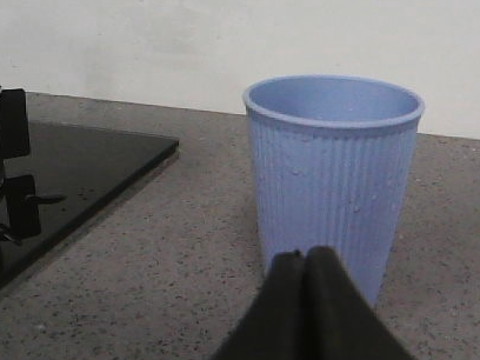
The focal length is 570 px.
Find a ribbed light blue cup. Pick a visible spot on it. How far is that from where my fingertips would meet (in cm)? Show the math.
Where the fingertips would meet: at (311, 292), depth ≈ 11.7 cm
Ribbed light blue cup: at (333, 137), depth ≈ 22.7 cm
Forward = object depth - fingertip depth = 22.7 - 11.7 = 11.0 cm
Right of the fingertips ≈ 0.9 cm
Down from the fingertips ≈ -3.1 cm
Total distance = √(forward² + right² + down²) = √(11.0² + 0.9² + (-3.1)²) = 11.5 cm
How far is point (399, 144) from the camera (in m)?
0.241
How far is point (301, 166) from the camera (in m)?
0.236
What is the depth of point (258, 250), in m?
0.342
